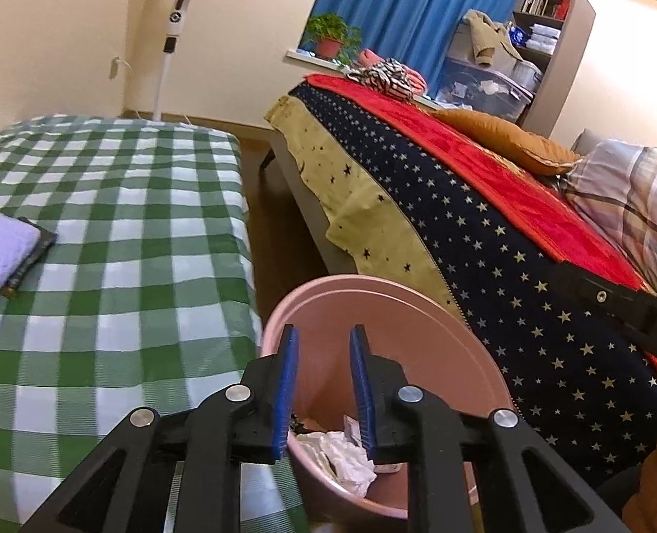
point (352, 320) distance from viewpoint:
350 millimetres
point (398, 175) depth value:
455 millimetres
Euclidean point (98, 133)–point (448, 101):
2430 millimetres
point (214, 24) depth value:
1030 millimetres
straight-line distance point (352, 320) to point (548, 202):
348 millimetres
camera-to-point (548, 202) distance:
390 millimetres
